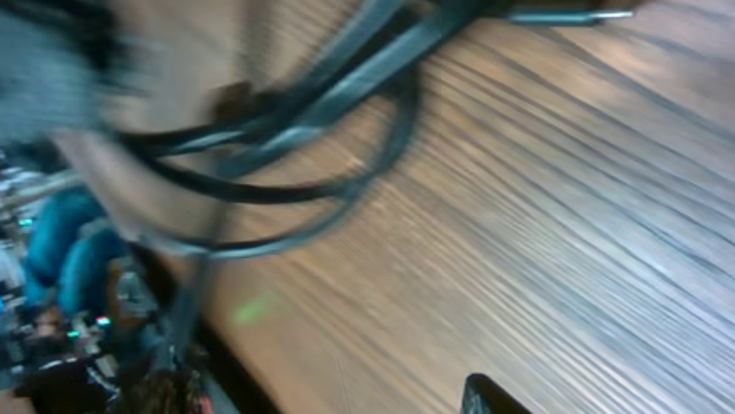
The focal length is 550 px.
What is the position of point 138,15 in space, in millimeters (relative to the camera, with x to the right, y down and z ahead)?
(-147, -123, 337)

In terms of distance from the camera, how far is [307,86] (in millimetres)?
227

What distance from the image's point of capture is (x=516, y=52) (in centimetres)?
15.0

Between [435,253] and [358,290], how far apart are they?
68mm

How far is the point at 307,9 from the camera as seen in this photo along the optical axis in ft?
0.681

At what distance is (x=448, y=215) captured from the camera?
0.196 meters

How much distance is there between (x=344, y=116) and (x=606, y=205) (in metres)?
0.107

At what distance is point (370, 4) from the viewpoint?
18.2 cm

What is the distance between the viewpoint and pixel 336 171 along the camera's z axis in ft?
0.784

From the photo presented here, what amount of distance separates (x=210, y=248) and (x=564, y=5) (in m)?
0.329

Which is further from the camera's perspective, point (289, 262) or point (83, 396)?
point (83, 396)

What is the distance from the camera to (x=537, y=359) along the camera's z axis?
0.192 meters

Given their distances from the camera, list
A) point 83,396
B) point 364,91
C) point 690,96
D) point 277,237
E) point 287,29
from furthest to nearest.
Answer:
point 83,396 → point 277,237 → point 287,29 → point 364,91 → point 690,96

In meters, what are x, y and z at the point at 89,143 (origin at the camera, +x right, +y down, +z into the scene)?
(-0.308, -0.071, 0.580)

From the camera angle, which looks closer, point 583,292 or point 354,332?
point 583,292

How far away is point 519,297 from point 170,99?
0.265m

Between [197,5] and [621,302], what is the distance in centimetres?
23.5

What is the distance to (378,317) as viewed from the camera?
0.858 feet

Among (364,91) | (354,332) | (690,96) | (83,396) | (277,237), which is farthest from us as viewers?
(83,396)

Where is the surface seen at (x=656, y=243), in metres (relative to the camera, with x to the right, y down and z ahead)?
(0.073, 0.009, 0.143)

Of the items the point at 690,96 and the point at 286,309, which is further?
the point at 286,309

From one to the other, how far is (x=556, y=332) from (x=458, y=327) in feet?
0.150

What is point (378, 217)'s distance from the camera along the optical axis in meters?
0.228
